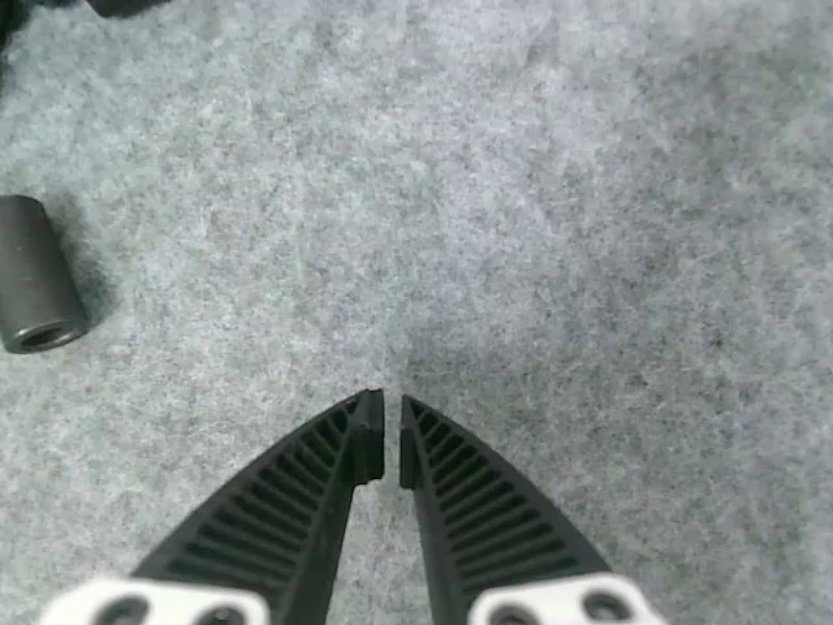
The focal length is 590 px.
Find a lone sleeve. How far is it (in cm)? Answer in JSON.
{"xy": [39, 293], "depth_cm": 13.5}
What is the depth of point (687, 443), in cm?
13.3
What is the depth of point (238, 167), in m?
0.146
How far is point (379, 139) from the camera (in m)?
0.145
